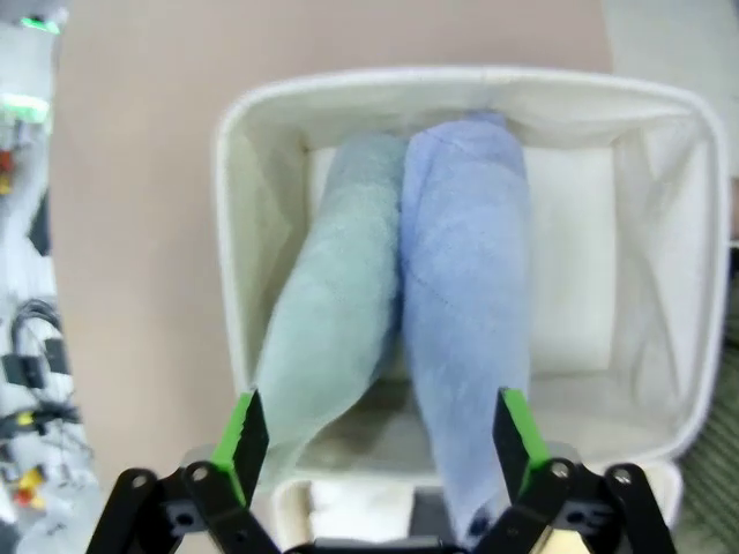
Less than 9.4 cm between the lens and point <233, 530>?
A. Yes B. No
A. Yes
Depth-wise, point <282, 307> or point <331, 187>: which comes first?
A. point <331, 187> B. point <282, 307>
B. point <282, 307>
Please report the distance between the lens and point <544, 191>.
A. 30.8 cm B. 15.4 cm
A. 30.8 cm
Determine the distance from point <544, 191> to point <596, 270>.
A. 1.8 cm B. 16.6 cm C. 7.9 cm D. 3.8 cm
C. 7.9 cm
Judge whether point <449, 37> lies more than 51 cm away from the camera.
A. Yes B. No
B. No
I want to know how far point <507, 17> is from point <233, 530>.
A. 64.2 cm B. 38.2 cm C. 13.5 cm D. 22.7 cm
B. 38.2 cm
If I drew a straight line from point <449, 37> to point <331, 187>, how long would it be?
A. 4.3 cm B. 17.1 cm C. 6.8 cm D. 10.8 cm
B. 17.1 cm
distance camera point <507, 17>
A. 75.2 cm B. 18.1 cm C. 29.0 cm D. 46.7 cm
C. 29.0 cm
